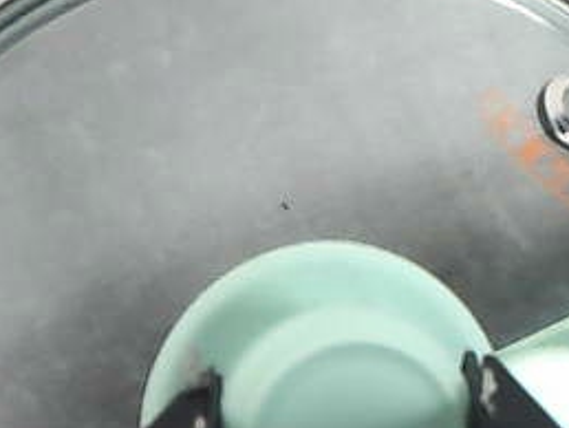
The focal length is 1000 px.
[request] Give the depth of pixel (184, 51) relative to the camera. Give it in meters. Return JSON.
[reply] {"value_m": 0.411}
[request] When you look at this photo, can you tell me which of the two, pixel (87, 261) or pixel (380, 263), is positioned farther away from the camera that took it? Return JSON.
[reply] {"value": "pixel (87, 261)"}
[request] What is the depth value of pixel (71, 356)? Give it in meters. Return JSON.
[reply] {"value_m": 0.387}
[request] whats closer to the camera pixel (287, 420) or pixel (38, 305)
Return JSON.
[reply] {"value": "pixel (287, 420)"}
